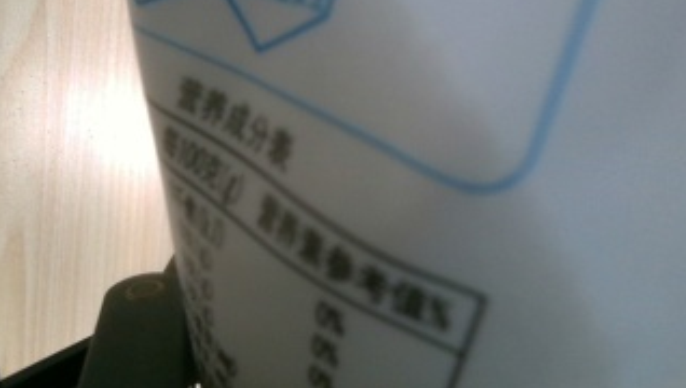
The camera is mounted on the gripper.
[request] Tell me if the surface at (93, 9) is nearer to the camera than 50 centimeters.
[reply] yes
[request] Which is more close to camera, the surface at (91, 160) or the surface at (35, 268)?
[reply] the surface at (35, 268)
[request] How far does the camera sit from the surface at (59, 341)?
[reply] about 19.4 centimeters
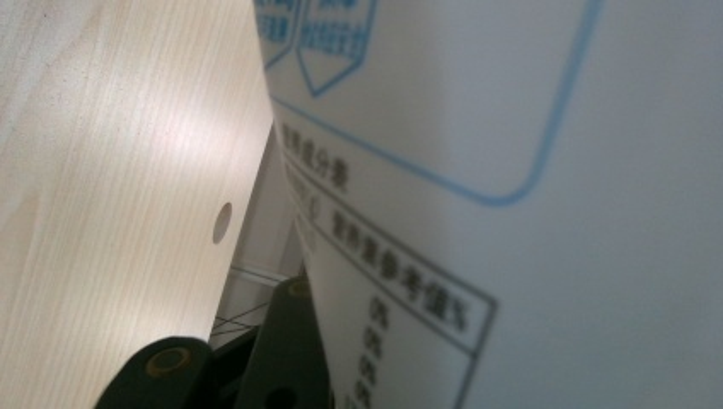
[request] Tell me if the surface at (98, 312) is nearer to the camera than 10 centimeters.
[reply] no
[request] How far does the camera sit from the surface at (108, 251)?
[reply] about 23.5 centimeters
